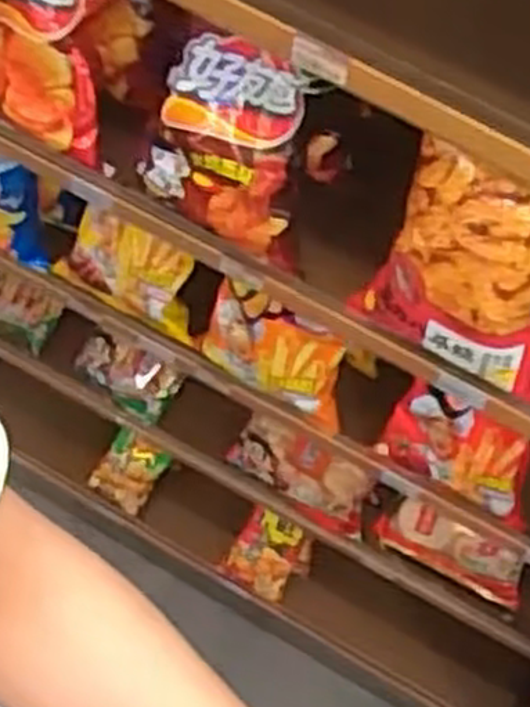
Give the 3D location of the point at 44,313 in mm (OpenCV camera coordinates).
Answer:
(-276, -49, 1392)

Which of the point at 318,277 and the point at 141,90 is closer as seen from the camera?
the point at 318,277

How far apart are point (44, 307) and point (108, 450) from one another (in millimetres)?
240

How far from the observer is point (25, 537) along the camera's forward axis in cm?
47.4

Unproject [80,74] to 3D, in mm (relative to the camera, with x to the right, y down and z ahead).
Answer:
(-146, -221, 901)

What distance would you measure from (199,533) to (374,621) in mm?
275

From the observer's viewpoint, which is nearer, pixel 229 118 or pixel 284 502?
pixel 229 118

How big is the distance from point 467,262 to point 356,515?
58.3 centimetres

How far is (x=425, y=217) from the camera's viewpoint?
2.509 ft

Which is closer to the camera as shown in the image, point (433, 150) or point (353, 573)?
point (433, 150)

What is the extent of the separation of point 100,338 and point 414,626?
56.8cm

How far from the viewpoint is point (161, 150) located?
2.892 feet

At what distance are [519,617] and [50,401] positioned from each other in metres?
0.704

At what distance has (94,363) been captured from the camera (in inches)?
53.71

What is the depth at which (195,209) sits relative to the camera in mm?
889

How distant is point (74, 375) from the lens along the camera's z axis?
53.99 inches

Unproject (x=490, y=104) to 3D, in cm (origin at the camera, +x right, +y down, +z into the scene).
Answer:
(14.1, -15.4, 69.0)

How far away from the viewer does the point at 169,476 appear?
1.522 m

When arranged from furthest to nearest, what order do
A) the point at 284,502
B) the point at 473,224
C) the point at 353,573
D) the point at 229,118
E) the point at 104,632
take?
the point at 353,573, the point at 284,502, the point at 229,118, the point at 473,224, the point at 104,632

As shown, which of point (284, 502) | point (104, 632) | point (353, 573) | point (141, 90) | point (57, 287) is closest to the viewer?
point (104, 632)

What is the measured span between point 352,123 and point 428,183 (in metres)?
0.267

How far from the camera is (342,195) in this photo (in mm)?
1065

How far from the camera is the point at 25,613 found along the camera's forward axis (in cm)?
47.1
